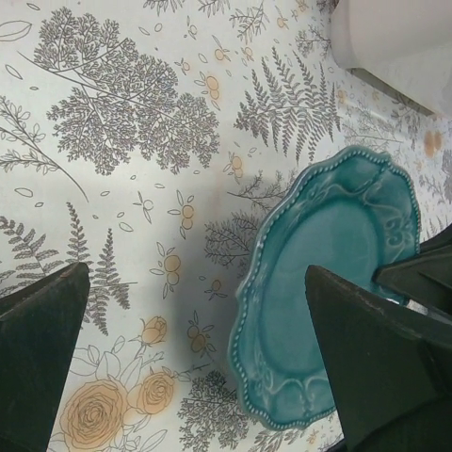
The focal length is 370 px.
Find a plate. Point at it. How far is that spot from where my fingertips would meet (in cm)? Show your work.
Where the fingertips would meet: at (196, 274), depth ≈ 14.9 cm
Plate: at (346, 218), depth ≈ 26.4 cm
Ahead = object depth - fingertip depth = 26.4 - 14.9 = 11.5 cm
Right of the fingertips ≈ 10.6 cm
Down from the fingertips ≈ -2.6 cm
Straight-line distance = √(ahead² + right² + down²) = √(11.5² + 10.6² + (-2.6)²) = 15.9 cm
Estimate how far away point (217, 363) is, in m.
0.27
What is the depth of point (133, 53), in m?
0.22
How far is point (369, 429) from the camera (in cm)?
9.4
